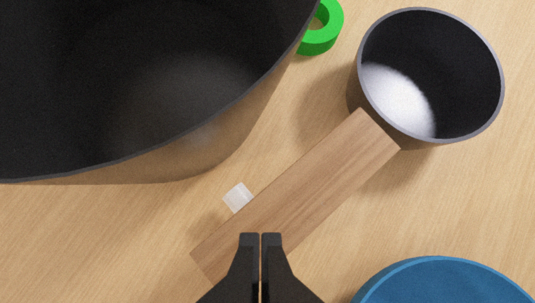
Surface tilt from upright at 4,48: 9°
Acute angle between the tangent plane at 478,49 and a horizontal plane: 83°
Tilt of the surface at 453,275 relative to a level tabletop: 50°
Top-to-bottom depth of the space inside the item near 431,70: 4.7 cm
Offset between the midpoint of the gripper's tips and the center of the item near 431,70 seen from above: 17.6 cm
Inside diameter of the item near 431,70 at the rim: 10.6 cm
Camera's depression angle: 75°
